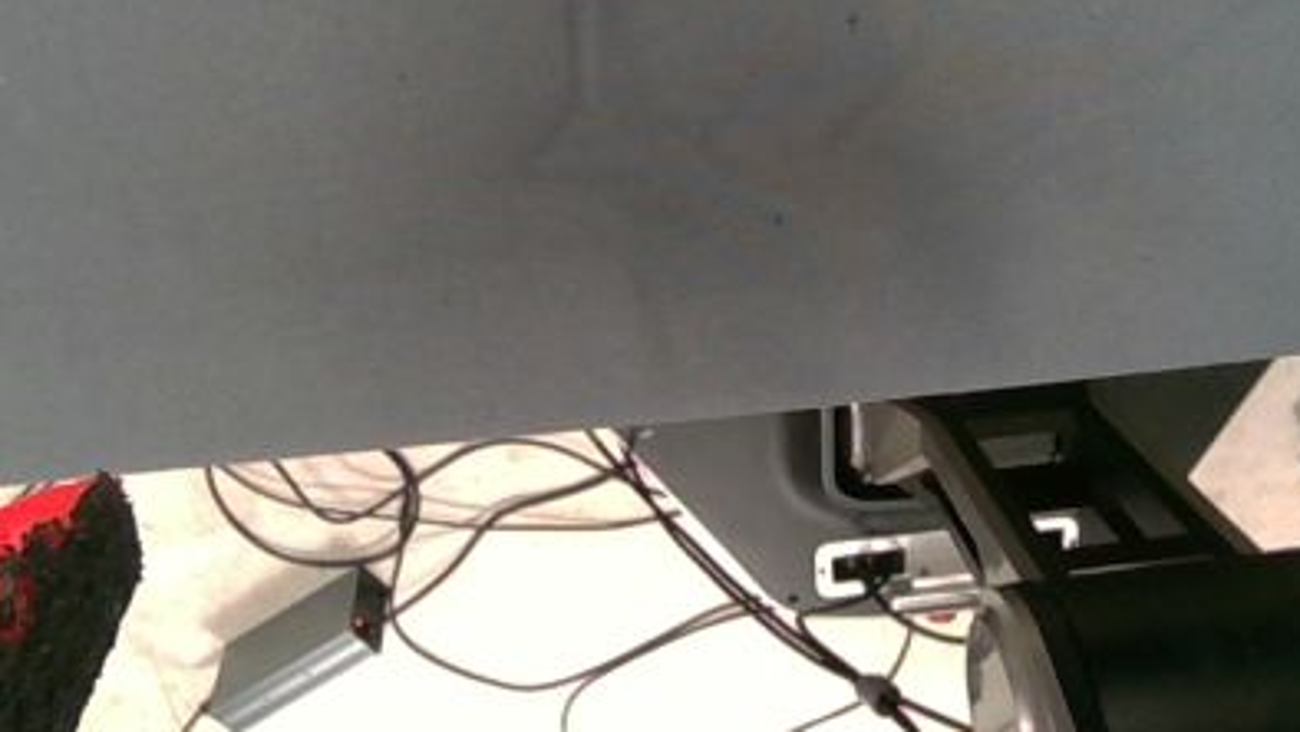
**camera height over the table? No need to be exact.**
20 centimetres

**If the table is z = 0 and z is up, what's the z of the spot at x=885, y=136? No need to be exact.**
0 centimetres

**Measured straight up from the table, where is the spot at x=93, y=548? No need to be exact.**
13 centimetres

